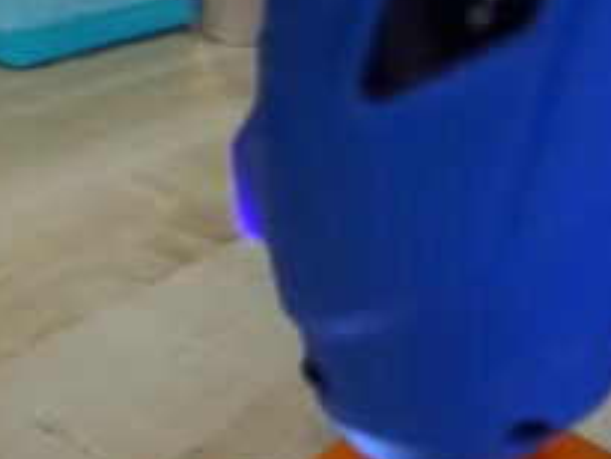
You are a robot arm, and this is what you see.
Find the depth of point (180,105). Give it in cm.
71.4
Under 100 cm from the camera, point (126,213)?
yes
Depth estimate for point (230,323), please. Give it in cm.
50.4
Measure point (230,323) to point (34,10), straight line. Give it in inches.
13.0
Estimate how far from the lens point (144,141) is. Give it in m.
0.655
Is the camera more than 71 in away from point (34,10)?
no
